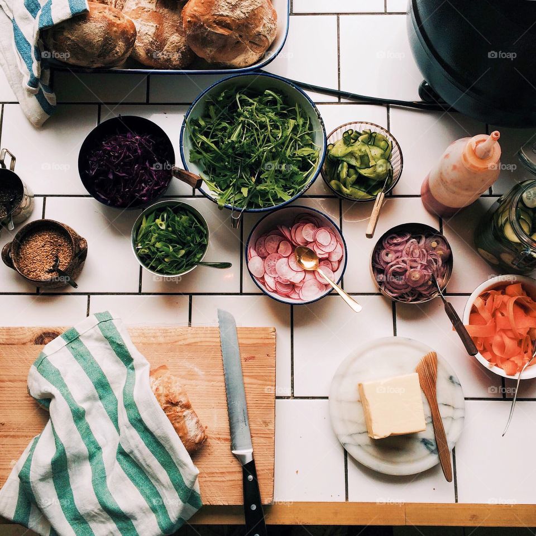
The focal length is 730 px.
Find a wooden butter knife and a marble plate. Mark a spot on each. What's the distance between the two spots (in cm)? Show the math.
Wooden butter knife: at (436, 416), depth ≈ 105.5 cm
Marble plate: at (393, 446), depth ≈ 106.2 cm
Gap across the image ≈ 7.6 cm
Depth gap = 106.2 - 105.5 = 0.7 cm
Distance = √(gap across the image² + depth gap²) = √(7.6² + 0.7²) = 7.6 cm
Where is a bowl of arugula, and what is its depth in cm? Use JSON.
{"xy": [253, 142], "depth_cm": 103.9}
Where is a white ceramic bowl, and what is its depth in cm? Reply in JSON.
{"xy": [288, 220], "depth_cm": 109.0}
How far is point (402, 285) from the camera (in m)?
1.059
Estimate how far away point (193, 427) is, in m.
1.027
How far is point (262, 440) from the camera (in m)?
1.057
